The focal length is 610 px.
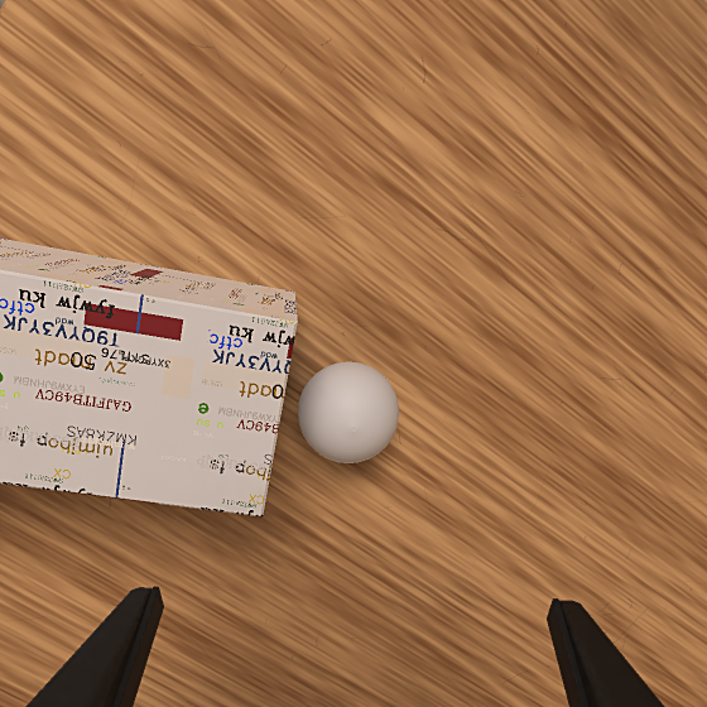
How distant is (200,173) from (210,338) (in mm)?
90

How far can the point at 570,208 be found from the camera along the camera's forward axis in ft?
0.826

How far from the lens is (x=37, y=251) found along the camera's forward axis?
0.699 feet

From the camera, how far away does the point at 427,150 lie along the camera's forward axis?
0.241 metres

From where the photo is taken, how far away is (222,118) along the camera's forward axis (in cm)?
23.0

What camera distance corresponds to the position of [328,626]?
0.928 ft

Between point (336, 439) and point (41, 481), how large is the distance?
0.096 meters

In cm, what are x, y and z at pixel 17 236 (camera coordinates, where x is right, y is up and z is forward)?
(-12.8, 4.4, 23.2)

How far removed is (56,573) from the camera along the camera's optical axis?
10.35 inches

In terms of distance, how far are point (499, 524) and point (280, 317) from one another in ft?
0.534

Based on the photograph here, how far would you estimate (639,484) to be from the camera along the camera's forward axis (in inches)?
11.16

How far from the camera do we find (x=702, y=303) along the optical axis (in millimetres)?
267

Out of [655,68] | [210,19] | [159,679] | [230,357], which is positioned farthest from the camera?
[159,679]

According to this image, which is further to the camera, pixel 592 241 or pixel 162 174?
pixel 592 241

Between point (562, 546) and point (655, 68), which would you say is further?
point (562, 546)

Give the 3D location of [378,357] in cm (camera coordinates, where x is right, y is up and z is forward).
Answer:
(1.0, -0.2, 25.7)

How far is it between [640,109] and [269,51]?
0.490 feet
